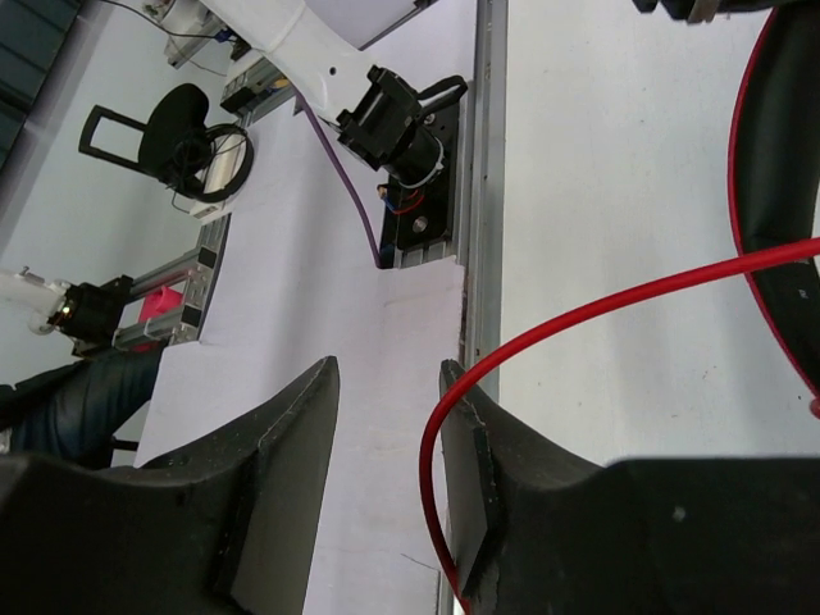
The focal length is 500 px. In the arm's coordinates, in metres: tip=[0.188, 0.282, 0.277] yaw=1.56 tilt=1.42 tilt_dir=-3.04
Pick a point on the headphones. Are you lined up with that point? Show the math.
Headphones: pixel (775, 122)
Where the gripper would land if lowered vertically: (631, 489)
Error right in the picture ≈ 0.117 m
Error up in the picture ≈ 0.075 m
Picture right, in the arm's axes = (cos(yaw), sin(yaw)) = (cos(1.56), sin(1.56)) = (0.011, 1.000)
Picture up, in the arm's axes = (-sin(yaw), cos(yaw)) = (-1.000, 0.011)
Move = error right × picture right + error up × picture up = 0.117 × (0.011, 1.000) + 0.075 × (-1.000, 0.011) = (-0.074, 0.118) m
New position = tip + move = (0.188, 0.282) + (-0.074, 0.118) = (0.114, 0.400) m
Distance to move = √((-0.074)² + 0.118²) = 0.139 m
Lined up (within 0.02 m)? 0.139 ≥ 0.02, so no
